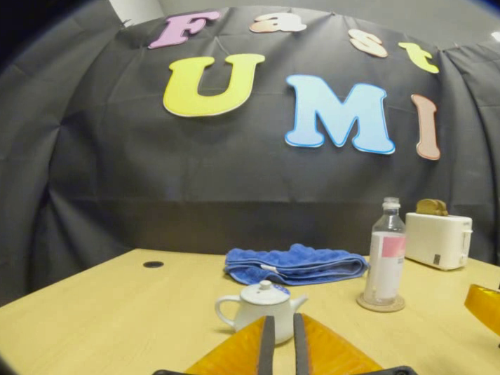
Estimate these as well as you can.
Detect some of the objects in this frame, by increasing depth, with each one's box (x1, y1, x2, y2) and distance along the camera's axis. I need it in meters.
white teapot: [215, 280, 308, 345]; 0.247 m
clear plastic bottle: [363, 197, 405, 306]; 0.335 m
blue towel: [224, 244, 368, 286]; 0.496 m
white toaster: [405, 212, 472, 270]; 0.503 m
colorful letter: [163, 54, 265, 117]; 0.600 m
colorful letter: [285, 75, 395, 154]; 0.660 m
colorful letter: [411, 94, 441, 161]; 0.663 m

